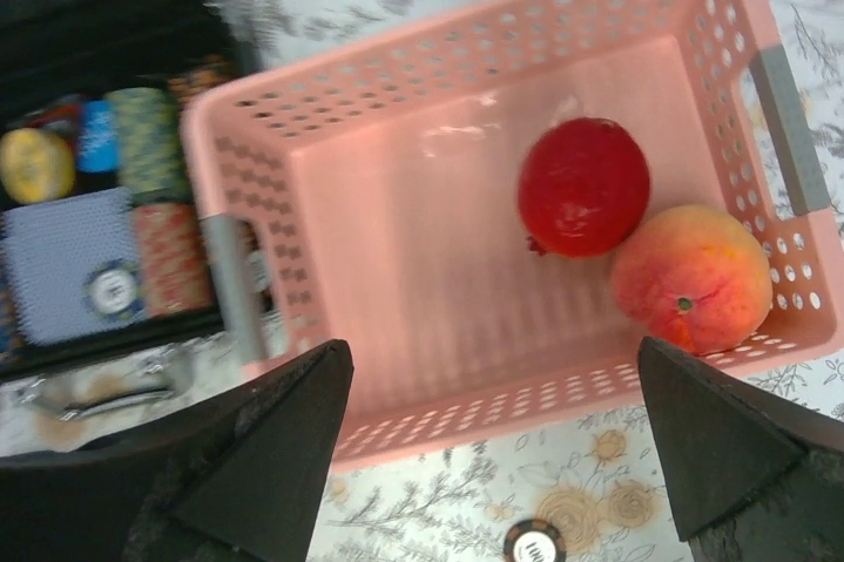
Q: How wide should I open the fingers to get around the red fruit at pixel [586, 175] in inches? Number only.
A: 2.7
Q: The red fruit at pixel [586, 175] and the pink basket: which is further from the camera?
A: pink basket
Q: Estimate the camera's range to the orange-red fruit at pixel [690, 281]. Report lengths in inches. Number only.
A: 9.7
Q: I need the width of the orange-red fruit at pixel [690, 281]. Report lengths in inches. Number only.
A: 2.9
